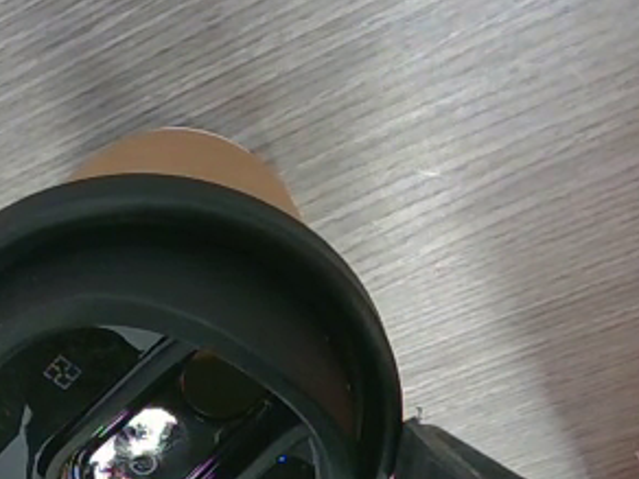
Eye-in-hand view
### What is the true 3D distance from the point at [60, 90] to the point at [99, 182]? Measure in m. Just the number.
0.093

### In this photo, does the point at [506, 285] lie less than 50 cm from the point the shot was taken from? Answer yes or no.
yes

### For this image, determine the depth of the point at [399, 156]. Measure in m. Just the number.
0.227

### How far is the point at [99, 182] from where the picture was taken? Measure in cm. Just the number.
13.0

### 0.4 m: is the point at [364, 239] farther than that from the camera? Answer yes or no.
no

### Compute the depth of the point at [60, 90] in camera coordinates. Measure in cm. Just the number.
21.3

